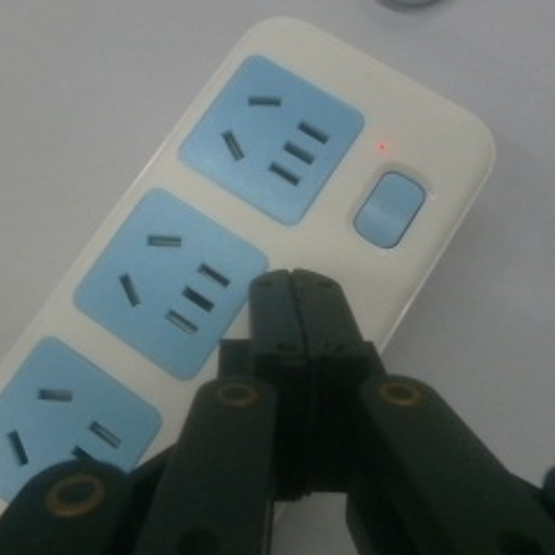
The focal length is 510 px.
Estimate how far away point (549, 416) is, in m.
0.134
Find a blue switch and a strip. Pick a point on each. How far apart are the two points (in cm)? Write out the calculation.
Blue switch: pixel (388, 207), depth ≈ 11.6 cm
Strip: pixel (138, 289), depth ≈ 11.5 cm
Offset in the image plane ≈ 6.0 cm
Depth offset = 11.6 - 11.5 = 0.1 cm
Total distance = √(offset in the image plane² + depth offset²) = √(6.0² + 0.1²) = 6.0 cm
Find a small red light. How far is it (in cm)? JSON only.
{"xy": [381, 147], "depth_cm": 11.9}
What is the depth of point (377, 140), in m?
0.119
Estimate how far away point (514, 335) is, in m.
0.138
